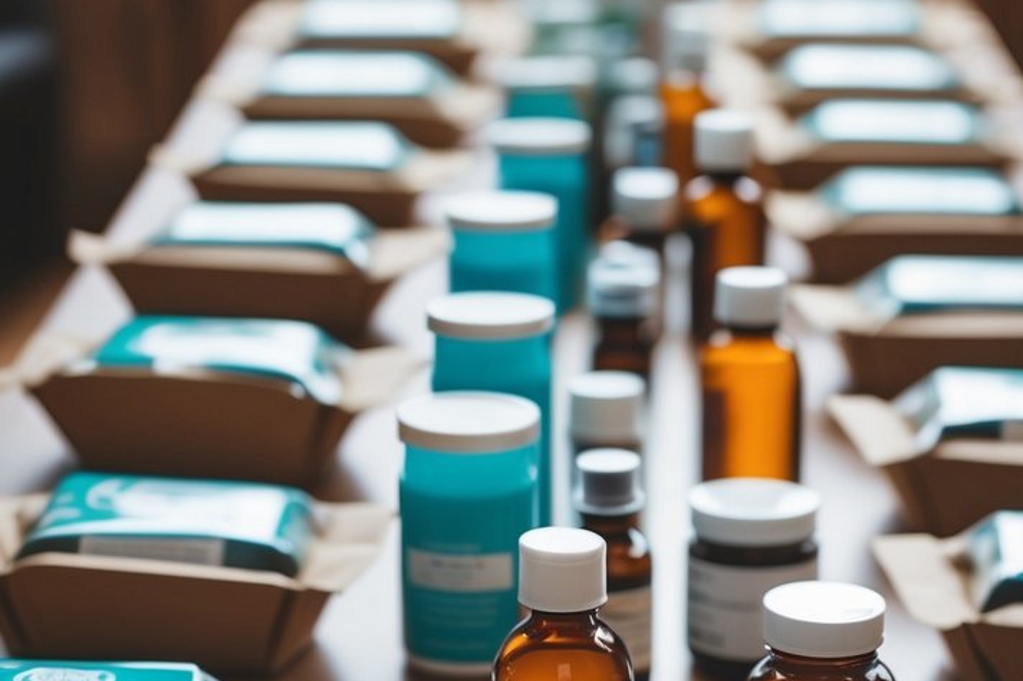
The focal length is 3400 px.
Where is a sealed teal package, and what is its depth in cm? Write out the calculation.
Location: (176, 523)
Edge pixels: (39, 519), (311, 526)
Size in pixels = √((311 - 39)² + (526 - 519)²) = 272 px
Actual size ≈ 10.4 cm
Depth = focal length × actual size / size in pixels = 3400 × 10.4 / 272 = 130.0 cm
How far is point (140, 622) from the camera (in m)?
1.25
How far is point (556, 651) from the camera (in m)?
1.05
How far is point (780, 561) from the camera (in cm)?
125.1
